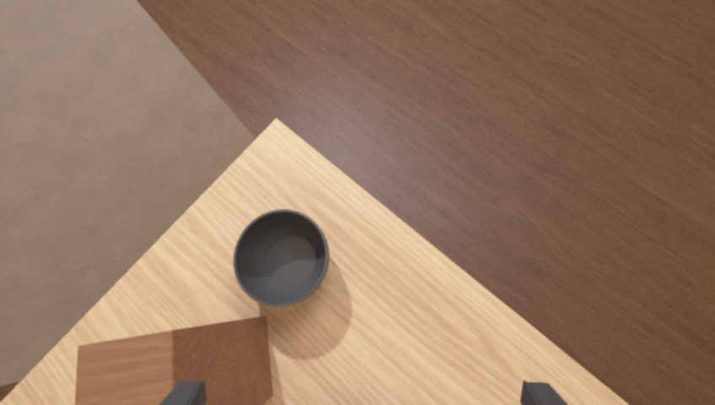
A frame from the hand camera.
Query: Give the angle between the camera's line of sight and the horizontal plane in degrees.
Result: 74°
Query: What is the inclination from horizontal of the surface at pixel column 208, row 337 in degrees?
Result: 90°
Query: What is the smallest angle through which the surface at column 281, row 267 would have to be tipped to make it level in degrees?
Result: 0°
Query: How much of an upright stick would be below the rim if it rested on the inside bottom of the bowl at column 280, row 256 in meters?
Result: 0.041 m
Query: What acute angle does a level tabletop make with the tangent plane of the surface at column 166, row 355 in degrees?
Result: 1°
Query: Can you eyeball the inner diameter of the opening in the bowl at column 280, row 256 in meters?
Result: 0.092 m
